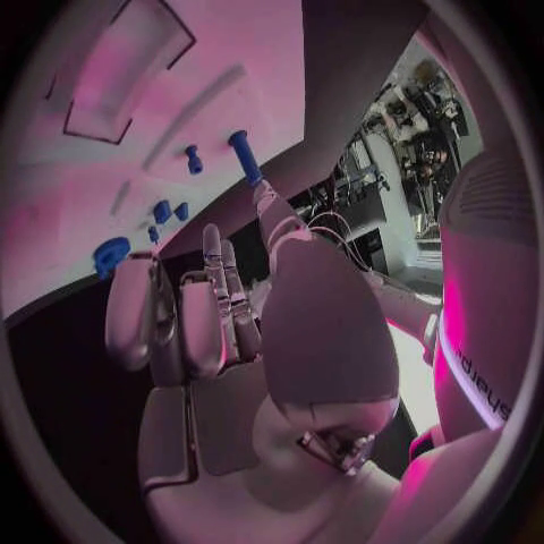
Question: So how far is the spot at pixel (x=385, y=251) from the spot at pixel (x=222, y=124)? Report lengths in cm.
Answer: 319.9 centimetres

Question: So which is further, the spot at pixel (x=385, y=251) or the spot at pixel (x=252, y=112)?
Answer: the spot at pixel (x=385, y=251)

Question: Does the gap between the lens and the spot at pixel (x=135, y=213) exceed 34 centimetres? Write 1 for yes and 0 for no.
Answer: 0

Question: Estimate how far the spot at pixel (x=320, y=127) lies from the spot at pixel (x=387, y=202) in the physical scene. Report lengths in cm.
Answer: 300.3 centimetres

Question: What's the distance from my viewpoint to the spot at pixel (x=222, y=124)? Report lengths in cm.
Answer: 11.1 centimetres

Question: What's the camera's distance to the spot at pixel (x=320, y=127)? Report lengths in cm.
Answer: 19.6 centimetres

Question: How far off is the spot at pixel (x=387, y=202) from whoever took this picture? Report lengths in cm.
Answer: 217.5 centimetres

